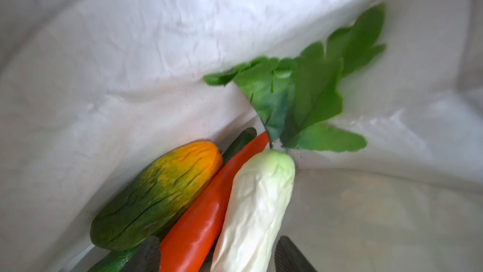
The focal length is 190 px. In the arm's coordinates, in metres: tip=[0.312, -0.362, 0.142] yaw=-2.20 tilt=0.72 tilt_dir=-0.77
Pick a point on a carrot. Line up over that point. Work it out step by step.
Carrot: pixel (186, 245)
Spot straight below the gripper: (205, 226)
Offset right in the picture ≈ -0.015 m
Offset up in the picture ≈ -0.012 m
Picture right, in the arm's axes = (cos(yaw), sin(yaw)) = (cos(-2.20), sin(-2.20)) = (-0.589, -0.808)
Picture up, in the arm's axes = (-sin(yaw), cos(yaw)) = (0.808, -0.589)
Move = offset right × picture right + offset up × picture up = -0.015 × (-0.589, -0.808) + (-0.012) × (0.808, -0.589) = (-0.001, 0.019) m
Goal = tip + move = (0.312, -0.362) + (-0.001, 0.019) = (0.311, -0.343) m
Length of the move = √((-0.001)² + 0.019²) = 0.019 m
Lined up already (within 0.02 m)? 0.019 < 0.02, so yes
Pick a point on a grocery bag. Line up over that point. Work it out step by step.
Grocery bag: pixel (82, 55)
Spot straight below the gripper: (205, 226)
Offset right in the picture ≈ -0.047 m
Offset up in the picture ≈ 0.065 m
Picture right, in the arm's axes = (cos(yaw), sin(yaw)) = (cos(-2.20), sin(-2.20)) = (-0.589, -0.808)
Picture up, in the arm's axes = (-sin(yaw), cos(yaw)) = (0.808, -0.589)
Move = offset right × picture right + offset up × picture up = -0.047 × (-0.589, -0.808) + 0.065 × (0.808, -0.589) = (0.080, 0.000) m
Goal = tip + move = (0.312, -0.362) + (0.080, 0.000) = (0.392, -0.362) m
Length of the move = √(0.080² + 0.000²) = 0.080 m
Lined up already (within 0.02 m)? 0.080 ≥ 0.02, so no
